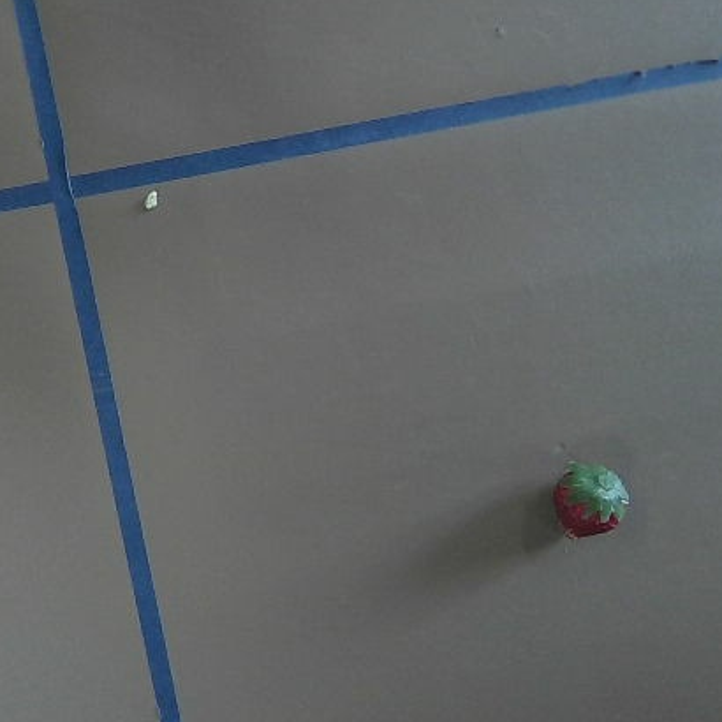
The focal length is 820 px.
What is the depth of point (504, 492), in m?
0.387
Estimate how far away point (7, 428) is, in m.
0.381
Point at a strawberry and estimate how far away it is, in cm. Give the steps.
Position in the image: (589, 497)
Edges: (554, 504), (625, 490)
Span in pixels = √((625 - 554)² + (504 - 490)²) = 72 px
Actual span ≈ 3.0 cm
Distance from the camera = focal length × actual span / span in pixels = 820 × 3.0 / 72 = 34.2 cm
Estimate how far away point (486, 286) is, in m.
0.377
